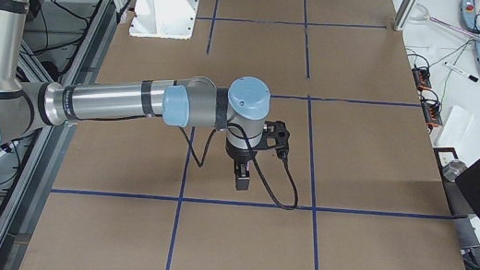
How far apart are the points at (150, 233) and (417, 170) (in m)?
0.835
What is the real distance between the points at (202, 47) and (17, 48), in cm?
82.9
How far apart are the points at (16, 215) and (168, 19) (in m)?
1.306
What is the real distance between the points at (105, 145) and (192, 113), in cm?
64.8
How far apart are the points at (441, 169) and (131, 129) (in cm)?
102.8
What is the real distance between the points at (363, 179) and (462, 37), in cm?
97.6
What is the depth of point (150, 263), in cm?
92.4
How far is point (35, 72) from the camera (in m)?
1.843
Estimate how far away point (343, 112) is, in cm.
120.3
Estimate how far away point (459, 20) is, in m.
1.624
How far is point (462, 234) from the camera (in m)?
1.027
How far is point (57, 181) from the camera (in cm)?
105.4
